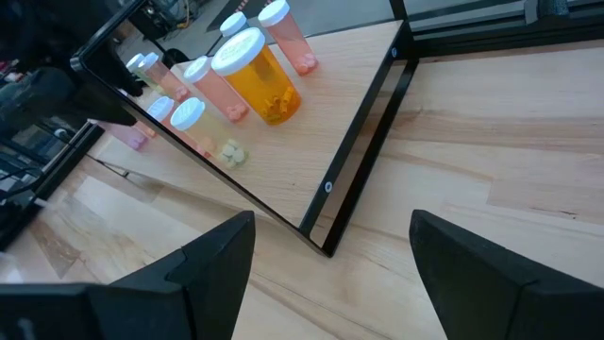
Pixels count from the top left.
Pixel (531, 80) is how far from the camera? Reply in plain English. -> The depth is 21.6 centimetres.
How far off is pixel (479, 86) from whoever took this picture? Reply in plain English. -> Estimated at 23.4 centimetres.
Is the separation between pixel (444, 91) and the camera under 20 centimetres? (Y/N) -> N
